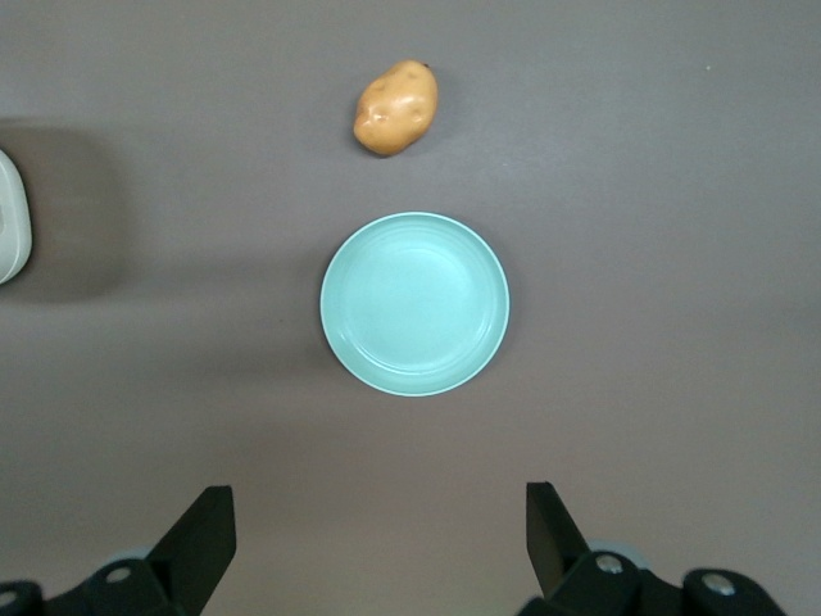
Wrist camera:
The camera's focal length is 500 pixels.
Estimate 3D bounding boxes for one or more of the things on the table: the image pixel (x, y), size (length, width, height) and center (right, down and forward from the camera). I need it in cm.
turquoise plate: [414, 303]; [19.1, 19.1, 1.6]; [0.5, -0.2, 52.6] cm

